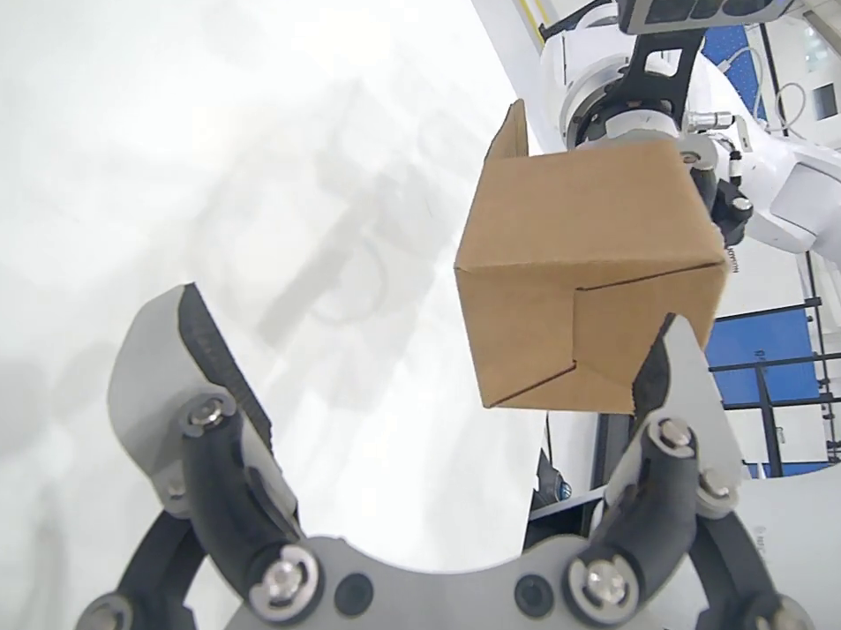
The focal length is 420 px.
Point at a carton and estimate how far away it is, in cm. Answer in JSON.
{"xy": [589, 248], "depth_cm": 12.7}
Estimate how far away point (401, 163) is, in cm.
38.2
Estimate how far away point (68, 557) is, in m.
0.155
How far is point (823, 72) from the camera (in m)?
4.444
